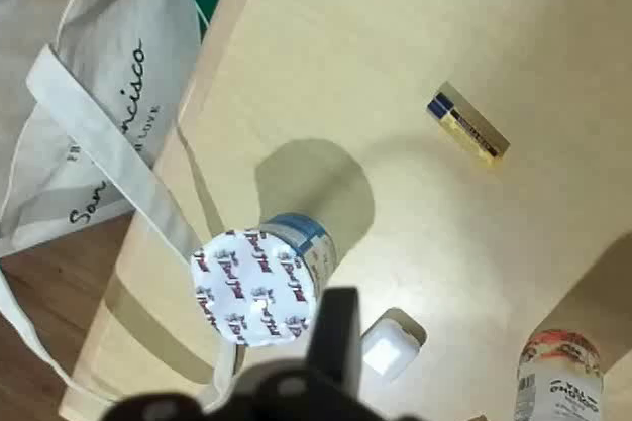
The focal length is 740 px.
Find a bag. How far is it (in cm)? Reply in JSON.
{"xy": [129, 9], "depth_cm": 61.6}
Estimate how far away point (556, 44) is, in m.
0.53
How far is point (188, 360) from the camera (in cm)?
69.3
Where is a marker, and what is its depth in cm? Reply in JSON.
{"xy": [468, 130], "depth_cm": 54.5}
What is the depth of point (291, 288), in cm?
54.5
